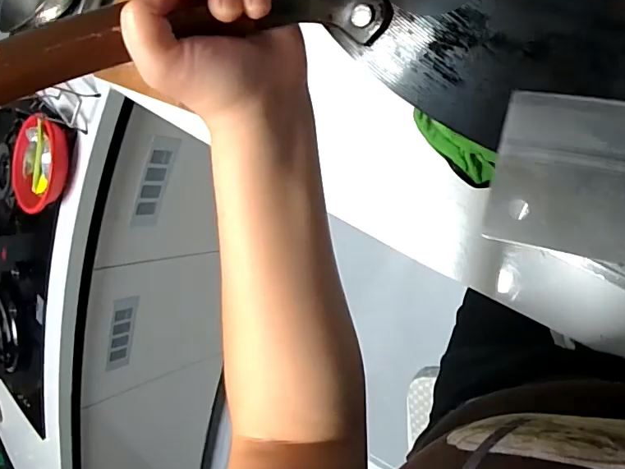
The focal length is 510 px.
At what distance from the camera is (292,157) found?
0.27 m

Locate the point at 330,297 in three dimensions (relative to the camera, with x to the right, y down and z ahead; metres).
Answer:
(0.010, 0.036, 0.289)

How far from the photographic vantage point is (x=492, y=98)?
0.773ft

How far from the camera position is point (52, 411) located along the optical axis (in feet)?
3.49

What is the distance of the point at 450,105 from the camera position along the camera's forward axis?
244 mm

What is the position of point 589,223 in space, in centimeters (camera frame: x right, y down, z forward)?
(12.3, -0.5, 20.2)

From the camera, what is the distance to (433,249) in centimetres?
53.6

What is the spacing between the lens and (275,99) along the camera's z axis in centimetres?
25.0

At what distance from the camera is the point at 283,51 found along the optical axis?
0.25m

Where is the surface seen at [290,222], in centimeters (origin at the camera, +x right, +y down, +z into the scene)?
(-1.2, -0.6, 26.4)

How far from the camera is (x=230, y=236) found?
0.28m

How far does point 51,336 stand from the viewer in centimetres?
100.1
